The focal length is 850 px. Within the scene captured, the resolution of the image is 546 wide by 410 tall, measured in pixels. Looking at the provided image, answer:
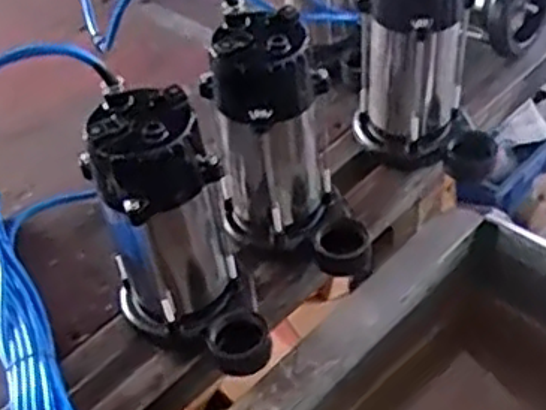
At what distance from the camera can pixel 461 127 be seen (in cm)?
91.7

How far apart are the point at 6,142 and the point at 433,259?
509 millimetres

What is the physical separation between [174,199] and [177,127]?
56 mm

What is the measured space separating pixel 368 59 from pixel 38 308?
0.412 m

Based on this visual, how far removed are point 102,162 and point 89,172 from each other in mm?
67

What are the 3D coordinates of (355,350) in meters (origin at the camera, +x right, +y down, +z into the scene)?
(0.073, 0.130, 0.746)

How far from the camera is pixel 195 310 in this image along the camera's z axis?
75.6 cm

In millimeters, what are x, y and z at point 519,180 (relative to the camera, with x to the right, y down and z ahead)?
(524, -52, 1783)

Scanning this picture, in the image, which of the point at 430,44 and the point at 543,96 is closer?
the point at 430,44

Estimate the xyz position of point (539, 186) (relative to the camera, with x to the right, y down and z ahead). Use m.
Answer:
(0.560, -0.039, 1.765)

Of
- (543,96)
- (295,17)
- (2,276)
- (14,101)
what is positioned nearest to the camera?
(295,17)

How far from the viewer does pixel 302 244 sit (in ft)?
2.726

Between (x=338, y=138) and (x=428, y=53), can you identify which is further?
(x=338, y=138)

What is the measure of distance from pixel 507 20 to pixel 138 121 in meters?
0.521

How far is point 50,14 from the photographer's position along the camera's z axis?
128.6 centimetres

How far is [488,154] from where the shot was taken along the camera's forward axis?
0.880m

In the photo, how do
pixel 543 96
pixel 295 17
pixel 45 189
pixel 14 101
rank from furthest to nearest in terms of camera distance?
pixel 543 96, pixel 45 189, pixel 14 101, pixel 295 17

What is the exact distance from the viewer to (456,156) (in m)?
0.889

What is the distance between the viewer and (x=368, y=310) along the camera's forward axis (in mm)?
738

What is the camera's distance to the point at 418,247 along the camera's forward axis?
2.677 ft

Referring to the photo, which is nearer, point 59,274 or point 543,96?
point 59,274

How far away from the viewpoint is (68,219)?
2.948 feet

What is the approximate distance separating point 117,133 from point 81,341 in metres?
0.257
